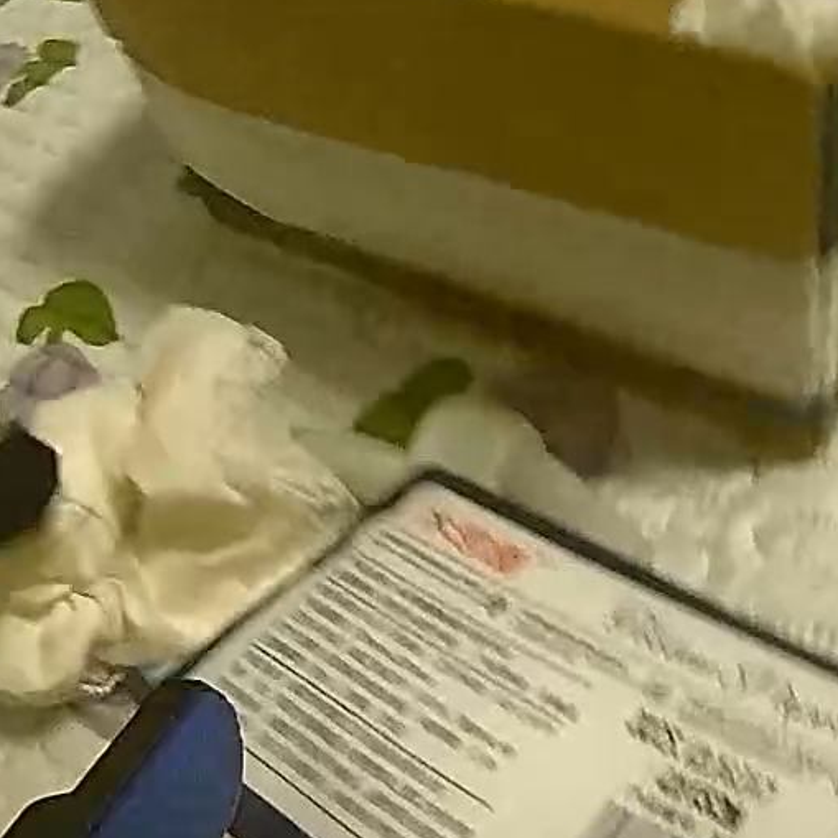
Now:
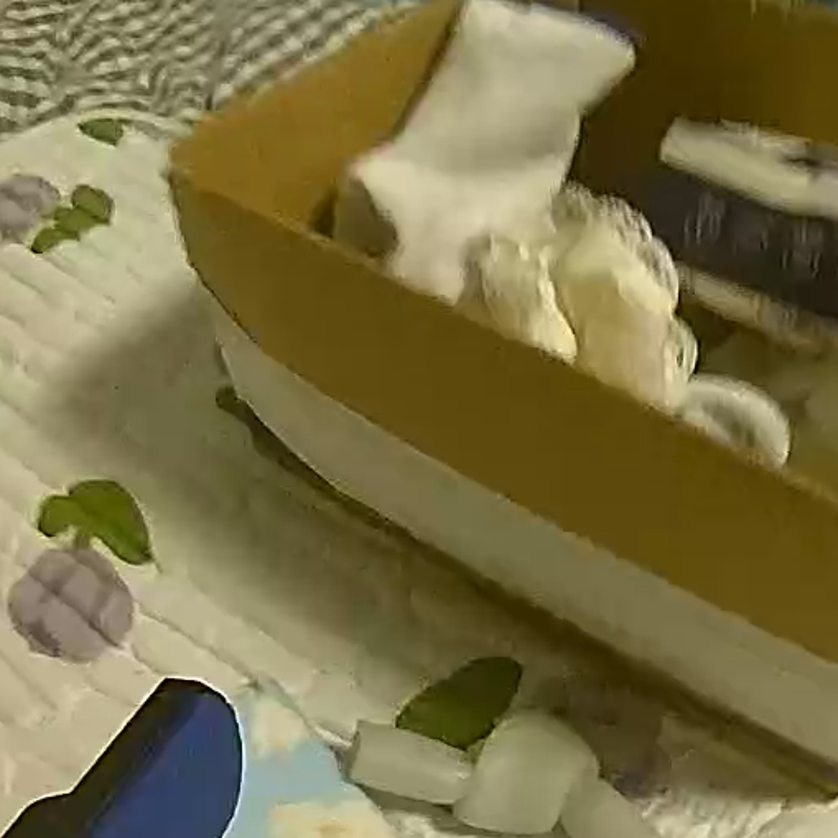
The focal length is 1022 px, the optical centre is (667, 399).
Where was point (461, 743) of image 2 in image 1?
[399, 436]
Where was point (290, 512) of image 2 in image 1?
[246, 268]
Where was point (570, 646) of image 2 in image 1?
[517, 335]
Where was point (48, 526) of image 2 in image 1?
[25, 335]
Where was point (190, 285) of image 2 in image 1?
[152, 98]
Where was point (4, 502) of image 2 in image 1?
out of view
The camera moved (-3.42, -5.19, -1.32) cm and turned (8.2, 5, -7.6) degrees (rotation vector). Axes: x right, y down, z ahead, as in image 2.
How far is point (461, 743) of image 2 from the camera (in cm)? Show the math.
Match in image 1: (399, 436)
Lens distortion: too large to triangulate
Estimated depth: about 24.9 cm
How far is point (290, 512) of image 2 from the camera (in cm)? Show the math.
Match in image 1: (246, 268)
Lens distortion: too large to triangulate
Estimated depth: about 29.6 cm
